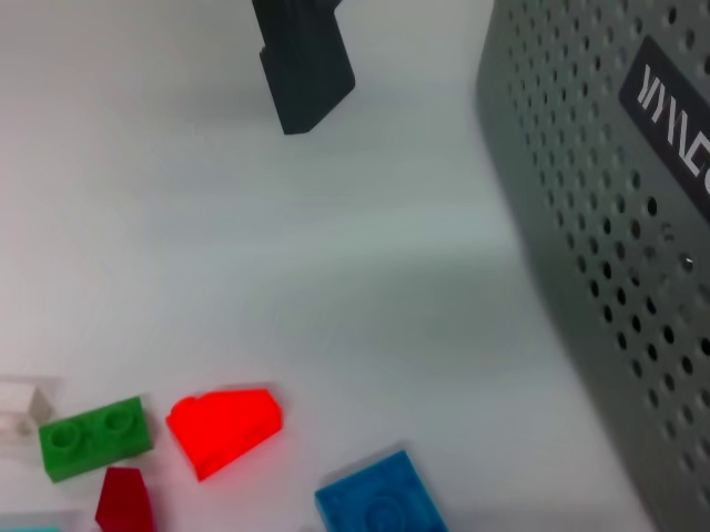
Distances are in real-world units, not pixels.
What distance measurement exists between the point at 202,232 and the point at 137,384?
0.07 meters

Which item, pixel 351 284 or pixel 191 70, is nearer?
pixel 351 284

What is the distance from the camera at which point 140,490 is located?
19.7cm

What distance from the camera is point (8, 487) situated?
0.20 m

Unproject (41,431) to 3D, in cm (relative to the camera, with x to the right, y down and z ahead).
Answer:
(-9.7, 4.9, 20.5)

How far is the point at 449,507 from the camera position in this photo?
0.21 m

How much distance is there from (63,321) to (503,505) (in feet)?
0.53

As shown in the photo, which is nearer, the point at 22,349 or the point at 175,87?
the point at 22,349

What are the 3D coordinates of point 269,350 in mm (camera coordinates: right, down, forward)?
(-33, 29, 239)

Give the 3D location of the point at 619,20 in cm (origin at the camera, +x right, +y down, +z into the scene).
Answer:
(7.4, -7.2, 19.5)

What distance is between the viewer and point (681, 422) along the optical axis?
0.19 meters

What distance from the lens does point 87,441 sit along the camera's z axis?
0.675 feet

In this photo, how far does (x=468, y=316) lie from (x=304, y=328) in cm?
6.3

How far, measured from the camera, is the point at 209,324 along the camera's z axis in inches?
9.58

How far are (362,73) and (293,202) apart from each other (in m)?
0.09

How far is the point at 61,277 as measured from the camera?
25.0cm

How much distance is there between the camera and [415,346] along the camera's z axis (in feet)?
0.81

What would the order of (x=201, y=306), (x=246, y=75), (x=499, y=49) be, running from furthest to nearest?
(x=246, y=75)
(x=499, y=49)
(x=201, y=306)

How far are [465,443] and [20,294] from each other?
16.6 cm

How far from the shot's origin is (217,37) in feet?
1.12

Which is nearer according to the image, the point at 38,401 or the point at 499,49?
the point at 38,401

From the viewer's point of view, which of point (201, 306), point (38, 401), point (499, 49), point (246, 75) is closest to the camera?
point (38, 401)

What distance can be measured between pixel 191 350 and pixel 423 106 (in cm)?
16.5
